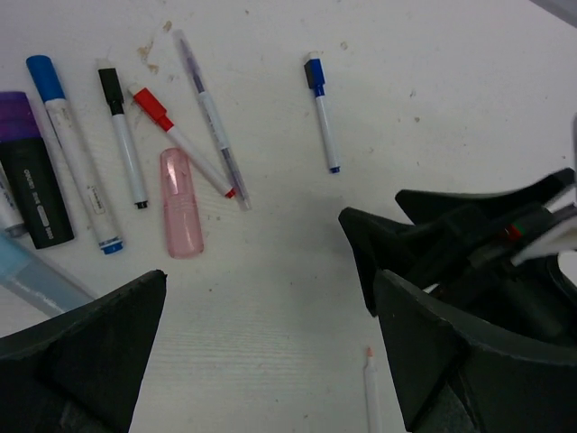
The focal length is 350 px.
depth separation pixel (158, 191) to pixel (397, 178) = 8.6 cm.
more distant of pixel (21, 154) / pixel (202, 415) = Pixel (202, 415).
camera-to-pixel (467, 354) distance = 7.6 cm.
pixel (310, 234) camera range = 32.1 cm.
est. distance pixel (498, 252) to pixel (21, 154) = 28.5 cm.
